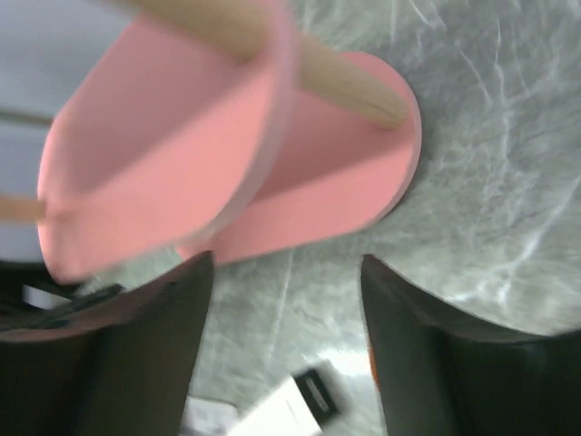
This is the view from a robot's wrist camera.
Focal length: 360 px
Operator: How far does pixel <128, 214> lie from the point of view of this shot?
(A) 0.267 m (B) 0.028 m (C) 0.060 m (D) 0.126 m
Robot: A
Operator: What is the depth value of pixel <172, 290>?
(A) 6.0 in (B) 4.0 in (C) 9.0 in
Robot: B
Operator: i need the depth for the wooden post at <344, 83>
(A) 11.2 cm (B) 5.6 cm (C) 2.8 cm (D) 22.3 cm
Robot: D
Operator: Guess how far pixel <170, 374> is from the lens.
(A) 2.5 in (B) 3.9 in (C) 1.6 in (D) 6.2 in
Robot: B
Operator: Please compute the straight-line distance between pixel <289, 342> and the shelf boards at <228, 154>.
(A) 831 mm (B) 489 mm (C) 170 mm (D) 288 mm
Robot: D
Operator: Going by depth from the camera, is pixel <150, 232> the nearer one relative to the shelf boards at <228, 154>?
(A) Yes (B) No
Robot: B
